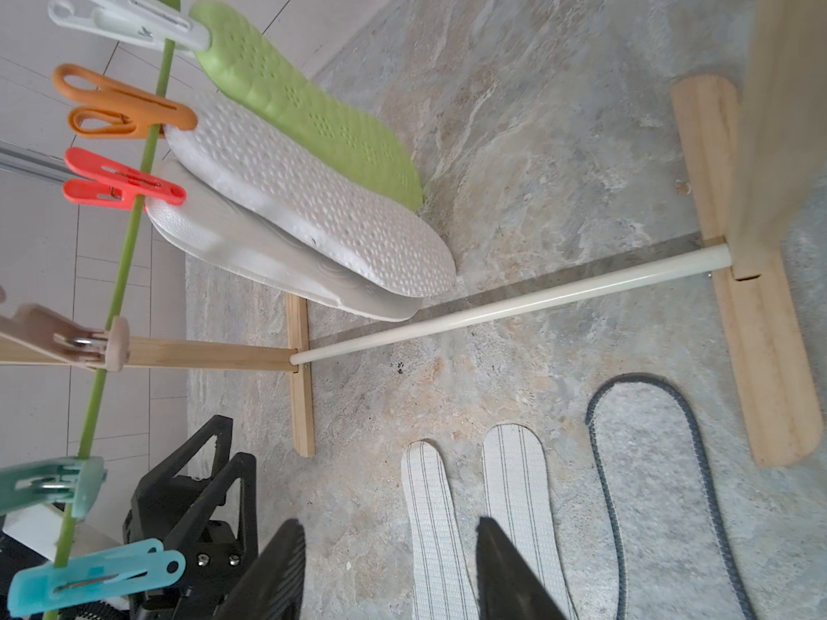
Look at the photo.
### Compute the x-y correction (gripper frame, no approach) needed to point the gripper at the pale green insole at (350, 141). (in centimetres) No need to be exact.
Move the gripper 3 centimetres left and 8 centimetres up.

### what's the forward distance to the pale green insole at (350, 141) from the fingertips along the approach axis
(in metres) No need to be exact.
0.26 metres forward.

